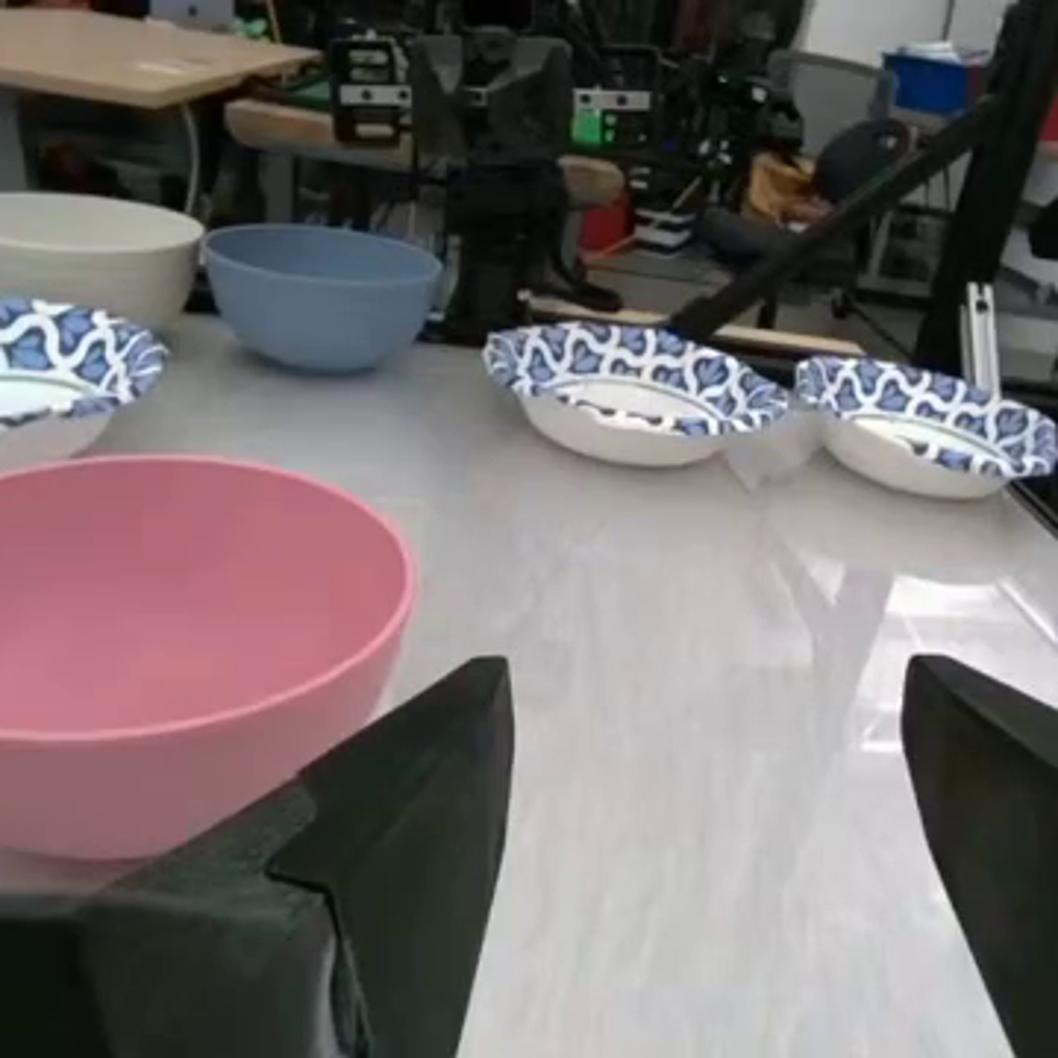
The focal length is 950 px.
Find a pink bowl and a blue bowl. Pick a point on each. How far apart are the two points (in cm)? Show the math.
Pink bowl: at (104, 633), depth ≈ 32.0 cm
Blue bowl: at (321, 289), depth ≈ 59.1 cm
Gap in the image plane ≈ 18.7 cm
Depth gap = 59.1 − 32.0 = 27.1 cm
Total distance = √(gap in the image plane² + depth gap²) = √(18.7² + 27.1²) = 32.9 cm
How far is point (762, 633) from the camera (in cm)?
43.2
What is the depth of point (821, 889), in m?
0.302
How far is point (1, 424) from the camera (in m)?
0.414
